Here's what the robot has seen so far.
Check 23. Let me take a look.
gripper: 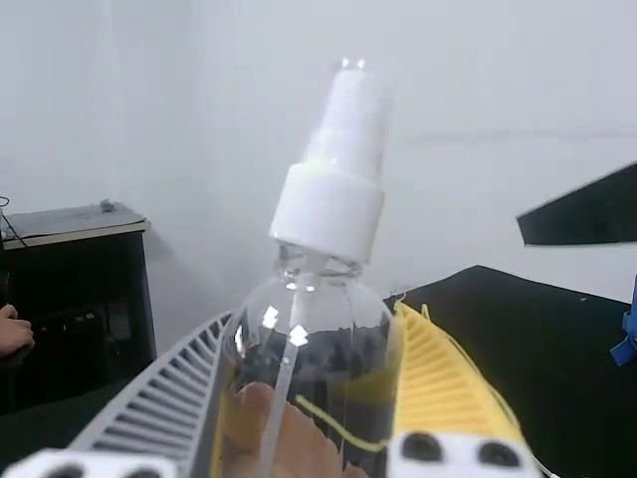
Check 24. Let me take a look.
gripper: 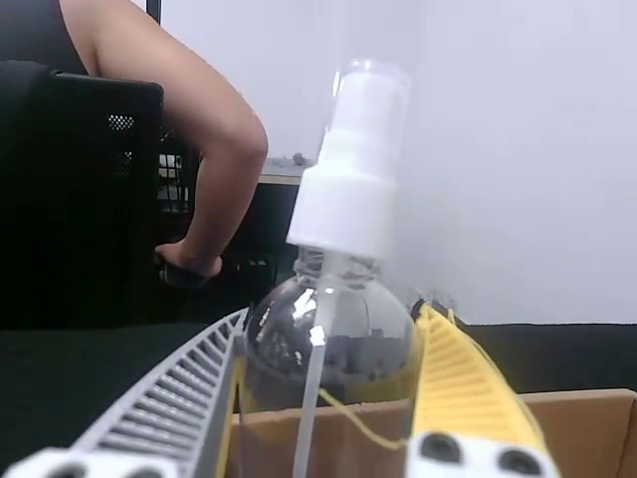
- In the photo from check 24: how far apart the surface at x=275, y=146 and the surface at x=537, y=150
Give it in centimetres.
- 129.4 centimetres.
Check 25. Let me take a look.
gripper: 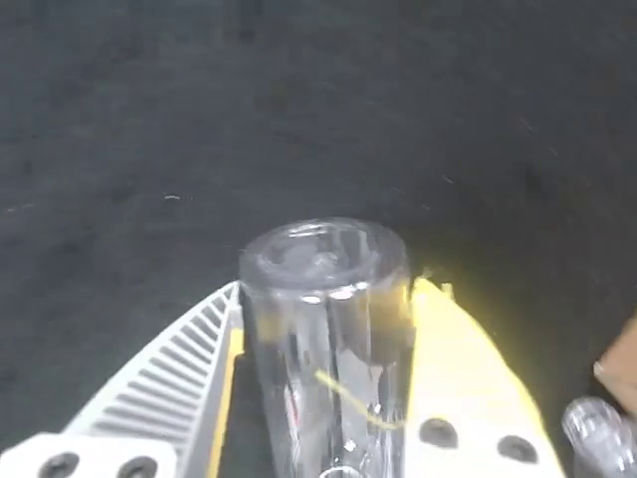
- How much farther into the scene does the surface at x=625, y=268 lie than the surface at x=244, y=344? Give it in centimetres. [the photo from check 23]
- 47.4 centimetres.
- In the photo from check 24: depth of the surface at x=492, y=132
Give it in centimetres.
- 106.2 centimetres.
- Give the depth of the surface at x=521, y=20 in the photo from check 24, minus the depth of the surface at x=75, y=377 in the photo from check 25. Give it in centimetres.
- 83.6 centimetres.
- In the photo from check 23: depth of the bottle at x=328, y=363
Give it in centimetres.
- 10.1 centimetres.
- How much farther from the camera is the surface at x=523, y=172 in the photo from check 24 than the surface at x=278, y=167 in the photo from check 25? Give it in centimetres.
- 79.5 centimetres.
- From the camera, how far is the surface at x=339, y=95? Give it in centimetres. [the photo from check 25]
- 16.6 centimetres.
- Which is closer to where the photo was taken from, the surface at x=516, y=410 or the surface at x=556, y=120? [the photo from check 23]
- The surface at x=516, y=410.
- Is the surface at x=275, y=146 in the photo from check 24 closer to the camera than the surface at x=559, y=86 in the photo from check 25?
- No.
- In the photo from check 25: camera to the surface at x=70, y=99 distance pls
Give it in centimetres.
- 15.2 centimetres.
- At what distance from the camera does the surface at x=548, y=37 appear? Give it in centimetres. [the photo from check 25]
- 17.8 centimetres.
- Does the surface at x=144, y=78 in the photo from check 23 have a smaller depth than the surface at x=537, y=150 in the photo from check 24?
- No.
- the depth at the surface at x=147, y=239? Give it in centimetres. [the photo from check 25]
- 15.6 centimetres.
